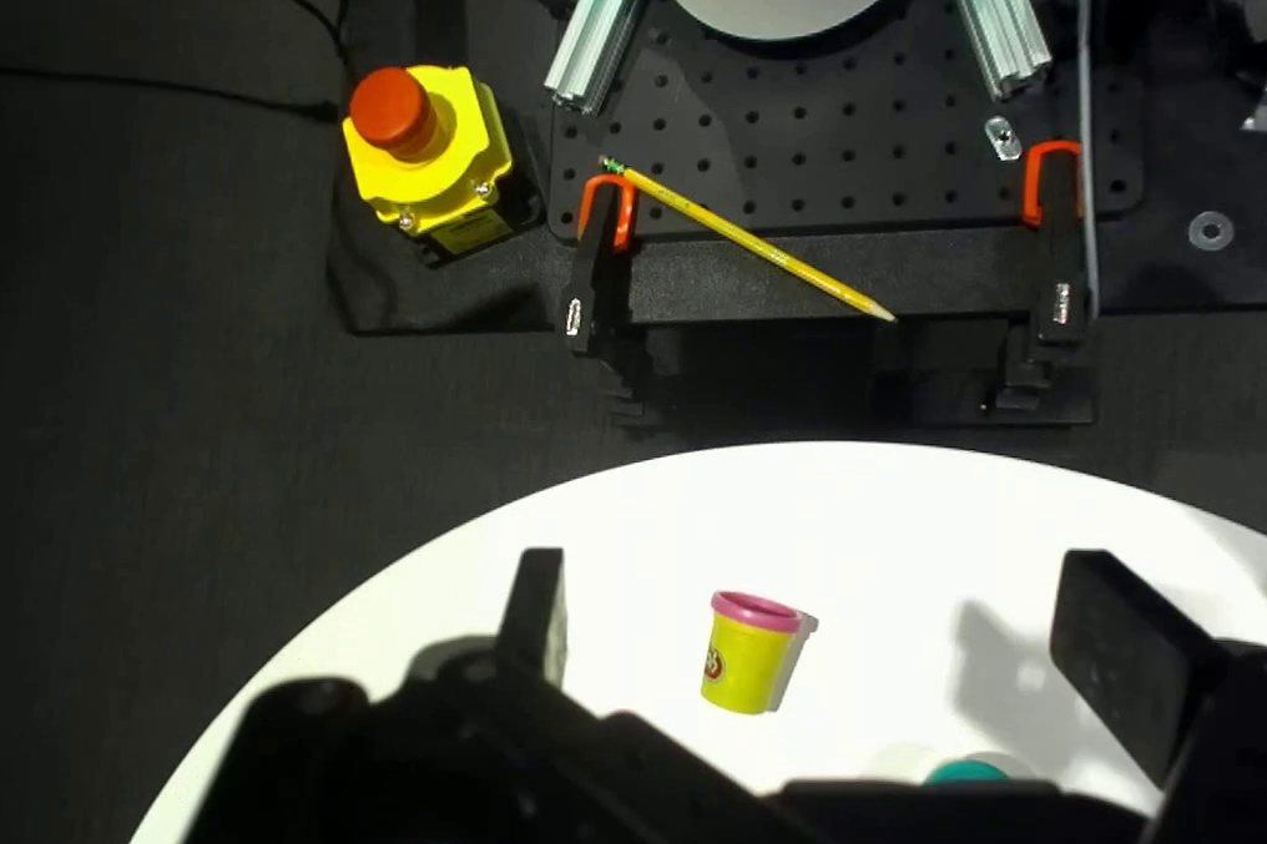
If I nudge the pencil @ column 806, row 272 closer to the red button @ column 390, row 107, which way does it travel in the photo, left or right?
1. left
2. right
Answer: 1. left
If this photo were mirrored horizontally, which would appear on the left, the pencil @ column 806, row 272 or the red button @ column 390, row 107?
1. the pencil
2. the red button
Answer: 1. the pencil
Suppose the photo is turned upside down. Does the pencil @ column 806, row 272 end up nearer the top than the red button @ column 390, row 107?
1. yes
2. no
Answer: 1. yes
